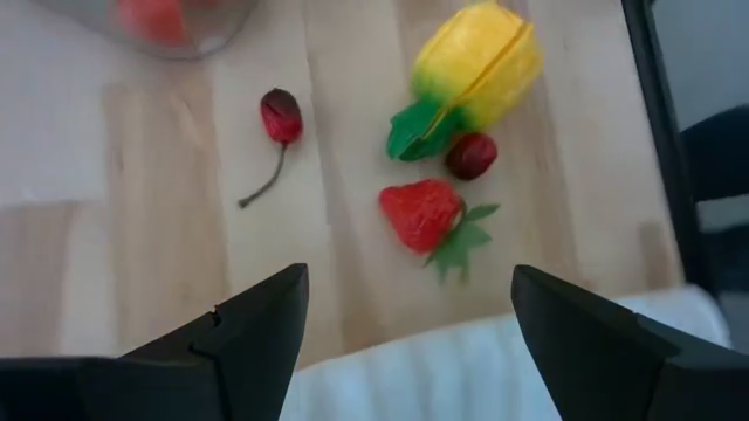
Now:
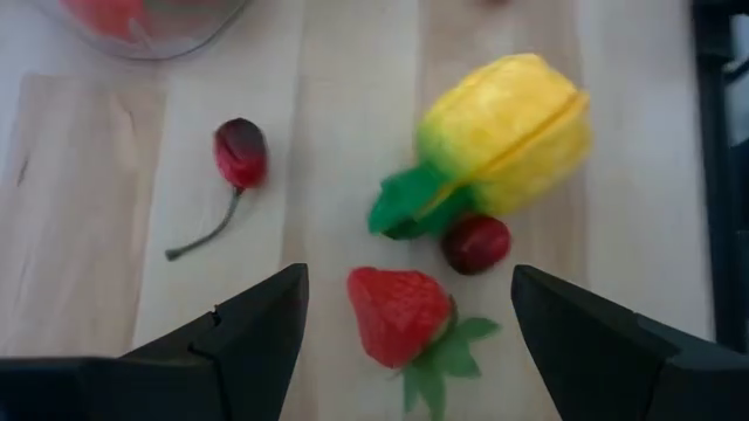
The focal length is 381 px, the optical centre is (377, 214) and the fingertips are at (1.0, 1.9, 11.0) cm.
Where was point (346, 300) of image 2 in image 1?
[381, 213]
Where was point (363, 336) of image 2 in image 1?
[399, 235]
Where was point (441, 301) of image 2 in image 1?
[452, 200]
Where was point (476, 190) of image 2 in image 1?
[464, 109]
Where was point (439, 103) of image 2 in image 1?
[424, 50]
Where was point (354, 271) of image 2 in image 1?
[382, 191]
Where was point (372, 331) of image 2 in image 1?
[405, 231]
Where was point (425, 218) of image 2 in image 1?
[429, 136]
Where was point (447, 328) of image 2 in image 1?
[461, 217]
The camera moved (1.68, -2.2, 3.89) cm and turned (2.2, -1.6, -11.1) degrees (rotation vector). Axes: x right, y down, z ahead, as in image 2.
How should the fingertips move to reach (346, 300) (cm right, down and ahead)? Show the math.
Match in image 1: (381, 213)
Lens distortion: small
Corrected for the turn = (381, 213) rotated by (-2.2, 1.6, 11.1) degrees = (390, 229)
Parallax in y = 229 - 300 = -71 px
Pixels from centre = 229 - 214 = 15 px
Depth = (focal length · move down - pixels from centre · move ahead) / parallax = (381 · (-2.2) - 15 · 3.89) / (-71) = (-838.2 - 58.35) / (-71) = -896.55 / (-71) = 12.6 cm
Right of the camera = (x - centre x) · depth / focal length = (346 - 377) · 12.6 / 381 = -1.0 cm
Down from the camera = (y - centre y) · depth / focal length = (300 - 214) · 12.6 / 381 = 2.8 cm
Offset = (right, down, depth) - fingertips = (-1.0, 2.8, 12.6) - (1.0, 1.9, 11.0) = (-2.0, 0.9, 1.6) cm
Would closing now pinch that exact spot? maybe
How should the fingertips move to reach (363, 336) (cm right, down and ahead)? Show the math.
Match in image 1: (399, 235)
Lens distortion: small
Corrected for the turn = (399, 235) rotated by (-2.2, 1.6, 11.1) degrees = (404, 255)
Parallax in y = 255 - 336 = -81 px
Pixels from centre = 255 - 214 = 41 px
Depth = (focal length · move down - pixels from centre · move ahead) / parallax = (381 · (-2.2) - 41 · 3.89) / (-81) = (-838.2 - 159.49) / (-81) = -997.69 / (-81) = 12.3 cm
Right of the camera = (x - centre x) · depth / focal length = (363 - 377) · 12.3 / 381 = -0.5 cm
Down from the camera = (y - centre y) · depth / focal length = (336 - 214) · 12.3 / 381 = 3.9 cm
Offset = (right, down, depth) - fingertips = (-0.5, 3.9, 12.3) - (1.0, 1.9, 11.0) = (-1.5, 2.0, 1.3) cm
Would closing now pinch that exact spot? no
